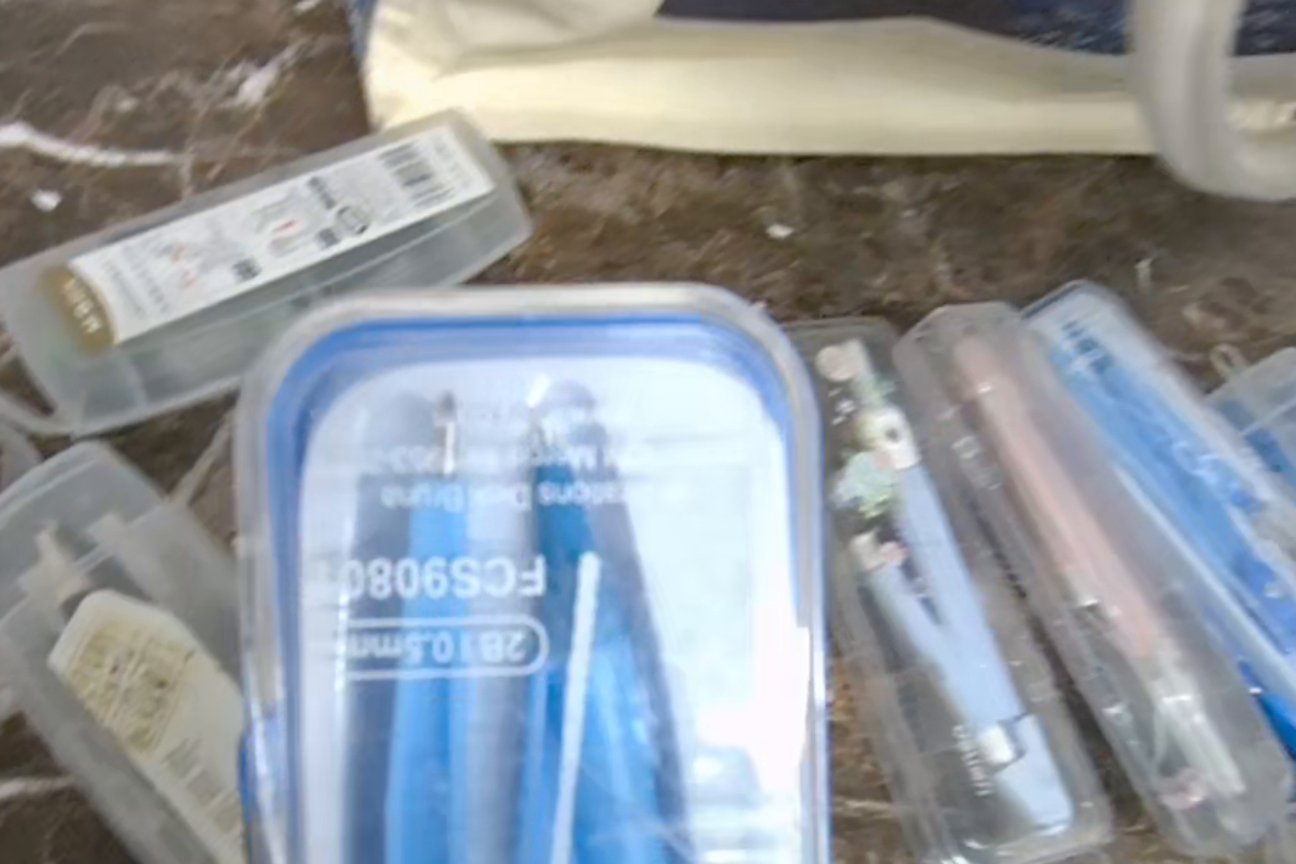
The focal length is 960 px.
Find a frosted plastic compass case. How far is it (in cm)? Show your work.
Location: (527, 472)
Edges: (258, 860), (826, 843)
Span in the image = sqrt((826 - 258)**2 + (860 - 843)**2) = 568 px
True span ~ 4.8 cm
Depth = focal length * true span / span in the image = 960 * 4.8 / 568 = 8.1 cm
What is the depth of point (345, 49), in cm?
28.9
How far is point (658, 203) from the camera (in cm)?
29.1
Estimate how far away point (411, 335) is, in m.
0.082
